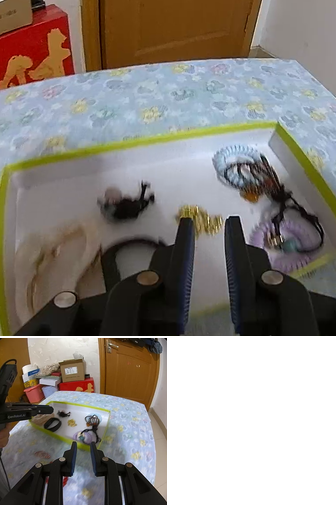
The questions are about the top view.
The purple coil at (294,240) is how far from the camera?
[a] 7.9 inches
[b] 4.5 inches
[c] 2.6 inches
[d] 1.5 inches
a
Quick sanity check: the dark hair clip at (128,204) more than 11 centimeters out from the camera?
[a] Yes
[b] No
a
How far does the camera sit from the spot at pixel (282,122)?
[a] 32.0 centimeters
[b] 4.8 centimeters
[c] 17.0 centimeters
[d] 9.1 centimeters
a
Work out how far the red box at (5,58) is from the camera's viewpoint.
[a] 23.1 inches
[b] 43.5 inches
a
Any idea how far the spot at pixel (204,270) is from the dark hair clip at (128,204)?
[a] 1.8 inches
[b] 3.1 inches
b
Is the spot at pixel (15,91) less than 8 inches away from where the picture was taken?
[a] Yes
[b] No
b
